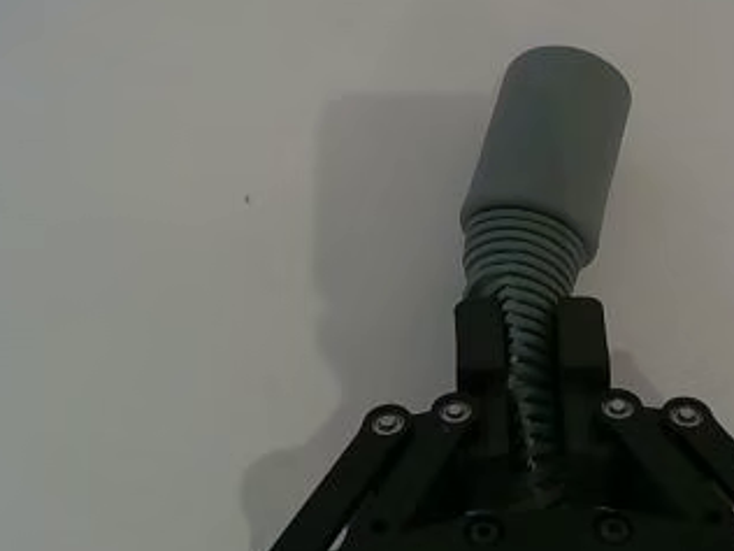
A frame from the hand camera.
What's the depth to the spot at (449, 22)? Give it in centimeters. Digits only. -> 20.8
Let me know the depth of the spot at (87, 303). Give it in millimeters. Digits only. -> 191
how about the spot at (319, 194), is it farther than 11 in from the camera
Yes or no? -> no
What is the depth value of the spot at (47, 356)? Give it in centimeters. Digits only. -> 18.8
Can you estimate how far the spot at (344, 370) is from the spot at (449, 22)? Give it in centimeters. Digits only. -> 8.5
